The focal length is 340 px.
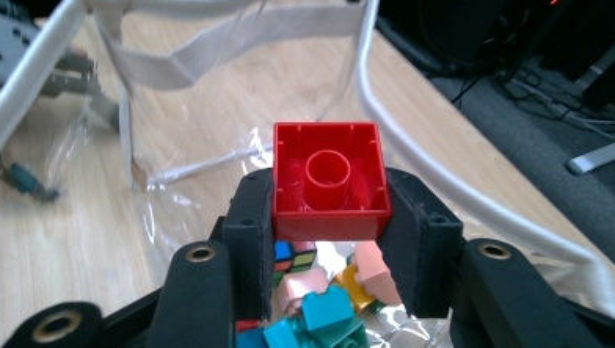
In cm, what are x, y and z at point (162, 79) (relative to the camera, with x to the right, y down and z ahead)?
(-7.7, -5.0, 17.7)

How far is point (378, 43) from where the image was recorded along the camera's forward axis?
52.2cm

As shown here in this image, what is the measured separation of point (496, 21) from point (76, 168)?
5.338ft

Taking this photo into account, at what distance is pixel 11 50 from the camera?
23.7cm

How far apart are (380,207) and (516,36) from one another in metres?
1.909

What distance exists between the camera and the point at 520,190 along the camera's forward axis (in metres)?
0.394

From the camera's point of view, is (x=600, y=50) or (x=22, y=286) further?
(x=600, y=50)

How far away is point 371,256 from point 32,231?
10.64 inches

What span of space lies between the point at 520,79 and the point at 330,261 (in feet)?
6.001

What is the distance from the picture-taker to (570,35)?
5.589 ft

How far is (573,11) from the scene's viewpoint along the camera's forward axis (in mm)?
1647

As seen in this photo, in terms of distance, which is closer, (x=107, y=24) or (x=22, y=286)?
(x=107, y=24)

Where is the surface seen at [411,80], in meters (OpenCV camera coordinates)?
(0.146, -0.131, 0.480)

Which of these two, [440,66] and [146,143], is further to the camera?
[440,66]

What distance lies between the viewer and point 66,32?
0.411 ft

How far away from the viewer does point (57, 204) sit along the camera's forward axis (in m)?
0.288

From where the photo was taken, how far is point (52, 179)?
0.301 m
